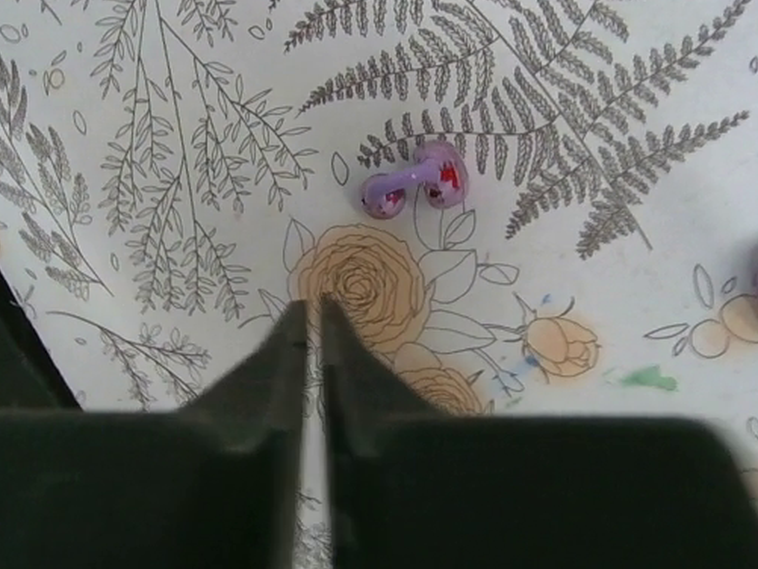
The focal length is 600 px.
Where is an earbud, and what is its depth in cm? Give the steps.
Location: (438, 170)
Opposite edges: (362, 189), (466, 169)
Size in pixels = sqrt((466 - 362)**2 + (189 - 169)**2) = 106 px
Real size ~ 2.9 cm
Depth = focal length * real size / size in pixels = 600 * 2.9 / 106 = 16.4 cm
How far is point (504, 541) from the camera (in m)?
0.030
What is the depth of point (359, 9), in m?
0.162
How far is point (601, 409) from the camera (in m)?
0.158
